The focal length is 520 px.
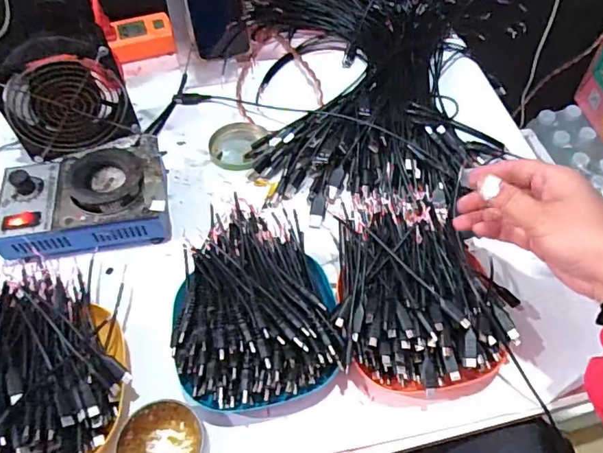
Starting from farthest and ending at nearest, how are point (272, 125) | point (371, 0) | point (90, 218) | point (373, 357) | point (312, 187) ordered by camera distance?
point (371, 0) → point (272, 125) → point (312, 187) → point (90, 218) → point (373, 357)

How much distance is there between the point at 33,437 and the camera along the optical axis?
1.186 ft

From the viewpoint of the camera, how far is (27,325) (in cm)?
41.6

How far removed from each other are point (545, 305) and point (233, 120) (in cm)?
39.6

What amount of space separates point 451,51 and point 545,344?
396 mm

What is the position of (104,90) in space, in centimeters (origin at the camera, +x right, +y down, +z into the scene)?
(-21.1, -14.6, 57.0)

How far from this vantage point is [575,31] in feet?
2.84

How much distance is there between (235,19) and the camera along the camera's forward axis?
2.097 feet

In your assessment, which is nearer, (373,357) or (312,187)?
(373,357)

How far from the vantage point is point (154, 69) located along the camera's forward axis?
0.69 metres

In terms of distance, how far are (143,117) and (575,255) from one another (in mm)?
495

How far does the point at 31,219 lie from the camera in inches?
19.54

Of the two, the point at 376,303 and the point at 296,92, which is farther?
the point at 296,92

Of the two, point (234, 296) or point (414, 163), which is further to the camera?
point (414, 163)

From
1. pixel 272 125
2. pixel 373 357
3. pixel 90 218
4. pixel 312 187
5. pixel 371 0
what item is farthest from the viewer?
pixel 371 0

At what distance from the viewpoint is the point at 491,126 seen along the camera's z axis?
609 mm

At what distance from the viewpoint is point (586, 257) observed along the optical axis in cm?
32.8

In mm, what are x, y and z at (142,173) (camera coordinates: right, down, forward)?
(-153, -51, 510)

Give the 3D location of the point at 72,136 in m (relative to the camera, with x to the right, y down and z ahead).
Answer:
(-0.244, -0.096, 0.569)

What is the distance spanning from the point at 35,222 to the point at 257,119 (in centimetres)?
25.8

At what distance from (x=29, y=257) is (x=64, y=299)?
0.06m

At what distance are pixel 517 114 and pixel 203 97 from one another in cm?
65.6

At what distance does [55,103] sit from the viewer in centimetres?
54.1
